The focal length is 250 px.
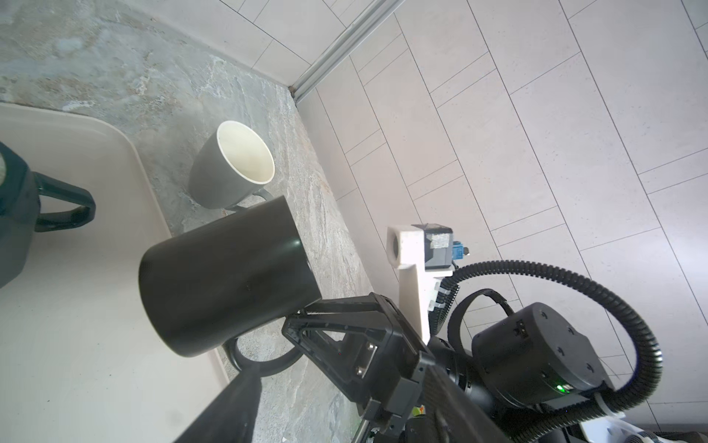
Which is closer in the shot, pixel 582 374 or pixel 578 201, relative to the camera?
pixel 582 374

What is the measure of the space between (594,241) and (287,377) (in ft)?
2.048

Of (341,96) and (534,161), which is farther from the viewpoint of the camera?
(341,96)

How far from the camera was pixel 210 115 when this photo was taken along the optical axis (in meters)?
0.412

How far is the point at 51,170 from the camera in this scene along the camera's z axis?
0.230m

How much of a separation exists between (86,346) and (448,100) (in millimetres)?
687

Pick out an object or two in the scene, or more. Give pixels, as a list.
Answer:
- dark teal mug (11, 215)

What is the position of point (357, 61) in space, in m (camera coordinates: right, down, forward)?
(0.035, -0.415, 0.642)

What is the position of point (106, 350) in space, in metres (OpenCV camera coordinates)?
(-0.210, 0.097, 0.219)

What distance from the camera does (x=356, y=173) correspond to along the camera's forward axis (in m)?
0.698

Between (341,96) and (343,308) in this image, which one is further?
(341,96)

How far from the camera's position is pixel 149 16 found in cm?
38.8

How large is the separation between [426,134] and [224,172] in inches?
19.01

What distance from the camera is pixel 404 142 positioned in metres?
0.625

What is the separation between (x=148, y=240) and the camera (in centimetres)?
27.5

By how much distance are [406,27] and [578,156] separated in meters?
0.449

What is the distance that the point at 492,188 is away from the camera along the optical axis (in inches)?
21.85

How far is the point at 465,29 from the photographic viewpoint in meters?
0.525
